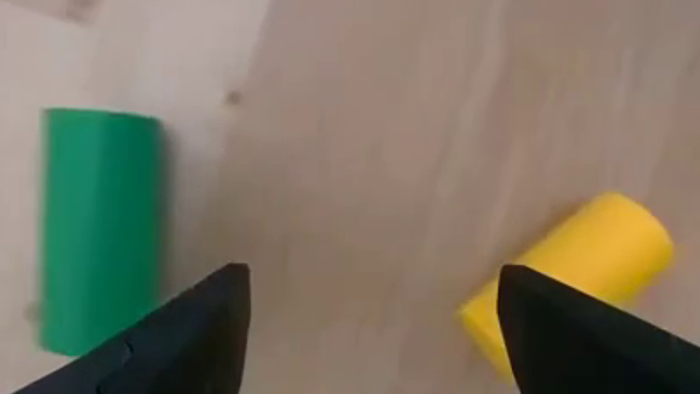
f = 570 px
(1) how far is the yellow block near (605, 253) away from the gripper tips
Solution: 88 mm
